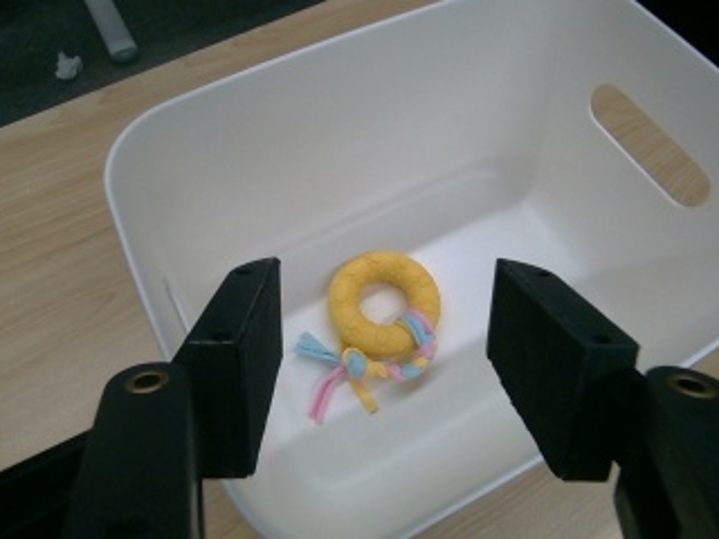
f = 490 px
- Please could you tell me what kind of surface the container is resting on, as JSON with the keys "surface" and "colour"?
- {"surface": "wood-grain tabletop", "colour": "light brown"}
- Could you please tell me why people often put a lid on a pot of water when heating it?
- A lid traps heat, so the water boils sooner.
- Judging by depth only, is the spot at pixel (380, 41) nearer to the viewer than the spot at pixel (481, 102)?
- Yes.
- Need depth of the white bin near (313, 144) from the camera. No need to be exact.
- The depth is 26 cm.
- Estimate depth: the spot at pixel (383, 93). No need to be exact.
- I'd say 26 cm.
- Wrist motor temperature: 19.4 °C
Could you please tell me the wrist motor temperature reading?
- 19.4 °C
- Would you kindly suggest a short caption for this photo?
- Yellow ring toy in a white bin
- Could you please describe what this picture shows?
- A yellow ring-shaped toy with a braided pink, blue and yellow tie lies in a white plastic bin, with two black gripper fingers in the foreground.
- How far off is the spot at pixel (317, 452) from whoever took this picture? No need to be exact.
- About 28 cm from the camera.
